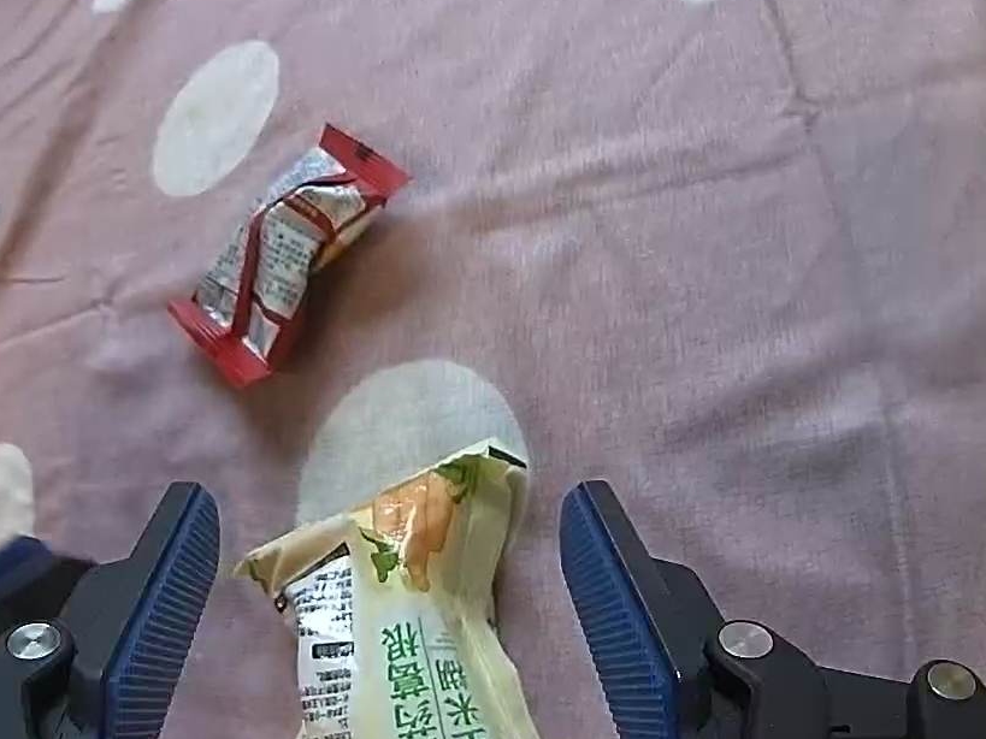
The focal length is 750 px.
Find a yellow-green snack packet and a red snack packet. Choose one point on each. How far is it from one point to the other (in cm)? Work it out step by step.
Yellow-green snack packet: pixel (408, 679), depth ≈ 12.5 cm
Red snack packet: pixel (241, 314), depth ≈ 22.1 cm
Gap across the image ≈ 8.2 cm
Depth gap = 22.1 - 12.5 = 9.6 cm
Total distance = sqrt(gap across the image^2 + depth gap^2) = sqrt(8.2^2 + 9.6^2) = 12.6 cm
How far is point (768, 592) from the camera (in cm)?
12.9
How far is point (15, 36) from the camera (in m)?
0.440
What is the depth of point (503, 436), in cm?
17.6
